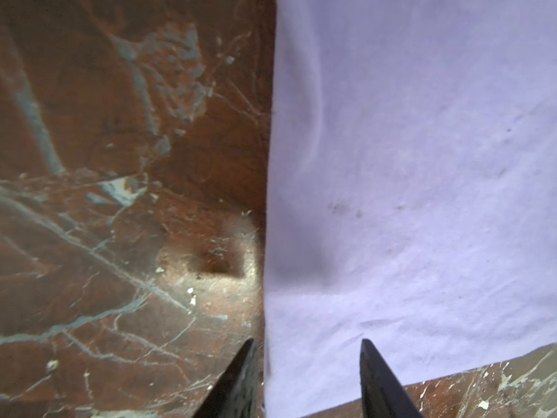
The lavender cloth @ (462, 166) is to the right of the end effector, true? Yes
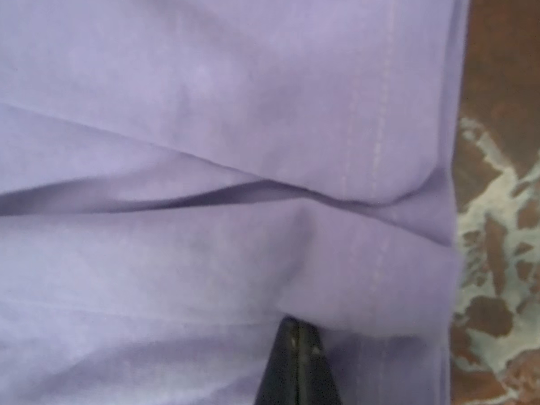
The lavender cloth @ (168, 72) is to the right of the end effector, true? No
